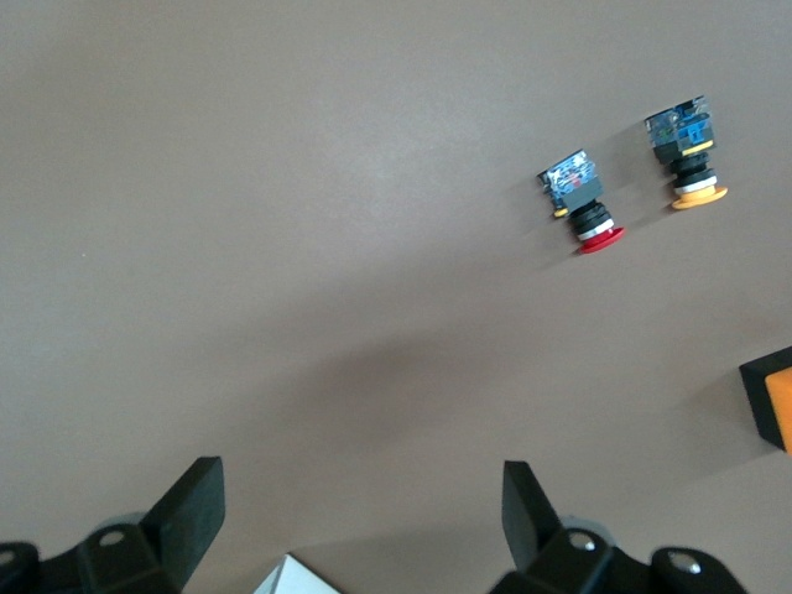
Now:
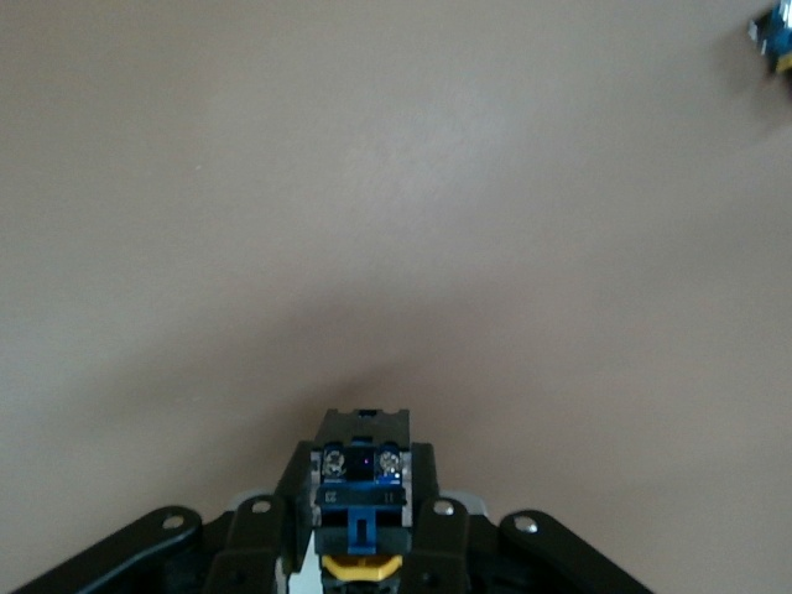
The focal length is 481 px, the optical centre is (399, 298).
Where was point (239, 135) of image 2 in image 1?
[113, 232]
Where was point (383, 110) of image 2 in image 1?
[230, 222]
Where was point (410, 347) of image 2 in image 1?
[245, 410]
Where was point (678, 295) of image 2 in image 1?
[468, 390]
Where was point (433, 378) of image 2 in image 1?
[263, 435]
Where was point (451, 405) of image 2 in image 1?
[276, 458]
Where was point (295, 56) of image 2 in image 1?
[160, 173]
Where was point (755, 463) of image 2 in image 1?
hidden
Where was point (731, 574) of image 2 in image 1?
out of view
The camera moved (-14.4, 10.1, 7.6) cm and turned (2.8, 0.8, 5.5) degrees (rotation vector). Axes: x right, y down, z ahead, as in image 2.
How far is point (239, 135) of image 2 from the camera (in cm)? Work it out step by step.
In image 1: (113, 232)
Lens distortion: small
Corrected for the turn = (113, 232) rotated by (-2.8, -0.8, -5.5) degrees = (101, 283)
Parallax in y = 283 - 135 = 148 px
Pixels from centre = 283 - 298 = -15 px
Depth = (focal length * move down - pixels from centre * move ahead) / parallax = (481 * 10.1 - (-15) * 7.6) / 148 = (4858.1 - (-114)) / 148 = 4972.1 / 148 = 33.6 cm
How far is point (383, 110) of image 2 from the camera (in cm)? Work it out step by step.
In image 1: (230, 222)
Lens distortion: small
Corrected for the turn = (230, 222) rotated by (-2.8, -0.8, -5.5) degrees = (218, 262)
Parallax in x = 218 - 383 = -165 px
Pixels from centre = 218 - 399 = -181 px
Depth = (focal length * move right - pixels from centre * move ahead) / parallax = (481 * (-14.4) - (-181) * 7.6) / (-165) = (-6926.4 - (-1375.6)) / (-165) = -5550.8 / (-165) = 33.6 cm
